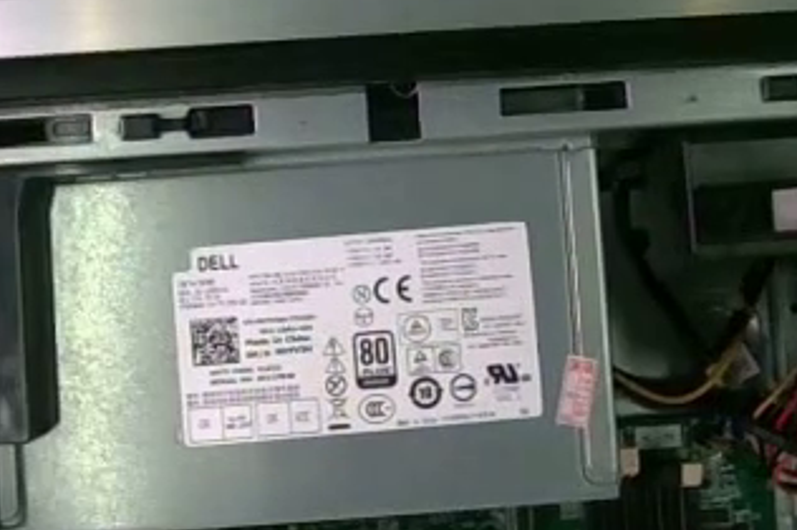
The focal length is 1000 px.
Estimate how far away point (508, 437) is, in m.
0.215
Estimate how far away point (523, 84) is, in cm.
20.9
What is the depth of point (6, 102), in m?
0.206
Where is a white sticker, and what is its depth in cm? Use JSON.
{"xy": [377, 329], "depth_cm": 21.6}
